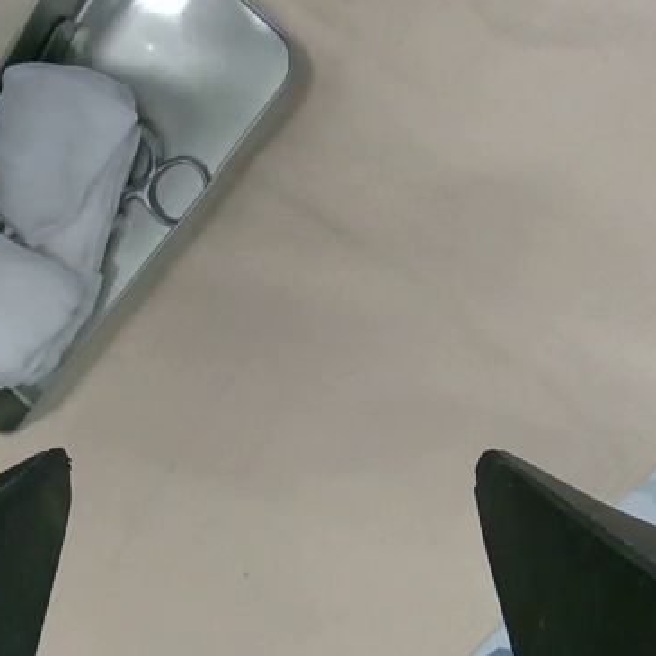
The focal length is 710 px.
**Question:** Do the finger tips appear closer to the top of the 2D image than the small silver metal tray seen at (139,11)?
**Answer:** No.

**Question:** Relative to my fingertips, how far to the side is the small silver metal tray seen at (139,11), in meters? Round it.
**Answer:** Left by 0.05 m.

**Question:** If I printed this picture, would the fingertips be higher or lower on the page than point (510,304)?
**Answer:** Lower.

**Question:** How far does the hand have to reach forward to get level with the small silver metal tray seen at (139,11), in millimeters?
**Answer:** 194 mm.

